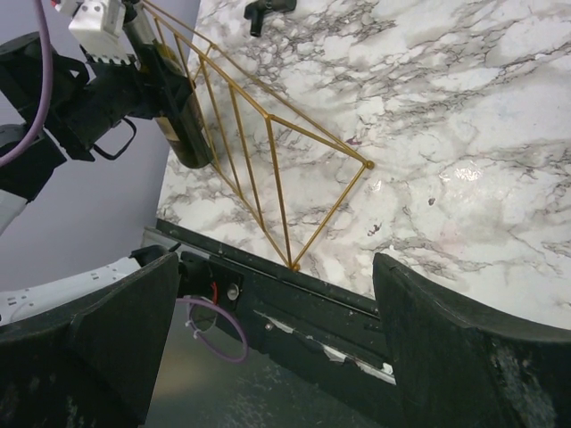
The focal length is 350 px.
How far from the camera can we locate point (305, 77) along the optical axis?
58.5 cm

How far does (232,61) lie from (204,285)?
17.96 inches

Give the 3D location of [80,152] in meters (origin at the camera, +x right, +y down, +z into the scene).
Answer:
(-0.252, -0.079, 0.421)

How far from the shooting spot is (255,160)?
2.108ft

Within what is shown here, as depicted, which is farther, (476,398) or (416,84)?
(416,84)

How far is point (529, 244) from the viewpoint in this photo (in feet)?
1.162

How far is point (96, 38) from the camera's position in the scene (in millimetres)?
405

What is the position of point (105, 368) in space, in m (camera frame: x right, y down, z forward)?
(-0.047, 0.039, 0.090)

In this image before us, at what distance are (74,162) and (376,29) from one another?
0.644 metres

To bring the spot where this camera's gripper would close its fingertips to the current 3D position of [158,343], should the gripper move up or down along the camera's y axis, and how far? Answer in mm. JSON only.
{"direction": "down", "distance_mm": 26}

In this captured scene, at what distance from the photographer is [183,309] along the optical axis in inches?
28.76

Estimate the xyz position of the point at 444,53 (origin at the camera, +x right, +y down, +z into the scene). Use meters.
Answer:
(0.196, -0.205, 0.435)

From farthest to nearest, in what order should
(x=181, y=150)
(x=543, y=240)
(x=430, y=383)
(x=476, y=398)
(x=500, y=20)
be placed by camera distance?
(x=181, y=150) → (x=500, y=20) → (x=543, y=240) → (x=430, y=383) → (x=476, y=398)

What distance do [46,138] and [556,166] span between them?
0.535 m

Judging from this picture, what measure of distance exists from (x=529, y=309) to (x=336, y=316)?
23.2 cm

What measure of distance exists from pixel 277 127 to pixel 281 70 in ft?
0.349

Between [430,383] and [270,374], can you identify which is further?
[270,374]

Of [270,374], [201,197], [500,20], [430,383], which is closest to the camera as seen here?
[430,383]

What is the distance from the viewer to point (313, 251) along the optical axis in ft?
1.746

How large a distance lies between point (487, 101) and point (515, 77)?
34 millimetres

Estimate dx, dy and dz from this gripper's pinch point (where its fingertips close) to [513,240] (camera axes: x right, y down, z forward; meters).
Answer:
(0.242, 0.005, 0.215)

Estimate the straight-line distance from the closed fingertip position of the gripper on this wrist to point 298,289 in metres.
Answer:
0.408

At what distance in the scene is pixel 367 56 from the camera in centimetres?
50.9

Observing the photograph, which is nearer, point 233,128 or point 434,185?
point 434,185

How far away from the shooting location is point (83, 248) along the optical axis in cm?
77.9

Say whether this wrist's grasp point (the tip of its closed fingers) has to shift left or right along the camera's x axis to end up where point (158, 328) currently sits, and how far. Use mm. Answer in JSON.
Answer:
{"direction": "left", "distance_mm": 41}

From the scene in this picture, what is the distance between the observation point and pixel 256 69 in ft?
2.201
